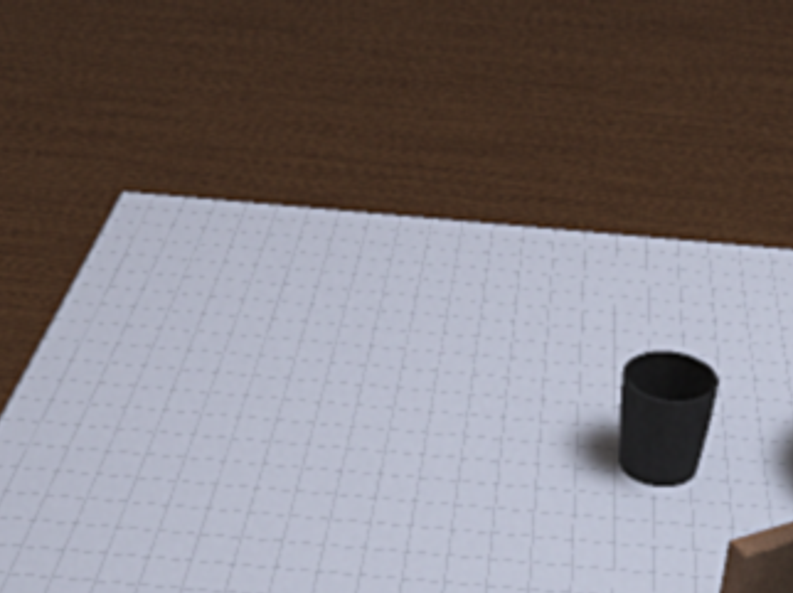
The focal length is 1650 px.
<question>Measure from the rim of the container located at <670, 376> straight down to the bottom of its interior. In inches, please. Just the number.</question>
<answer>2</answer>
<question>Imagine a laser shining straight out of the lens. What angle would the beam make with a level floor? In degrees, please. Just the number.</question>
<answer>31</answer>
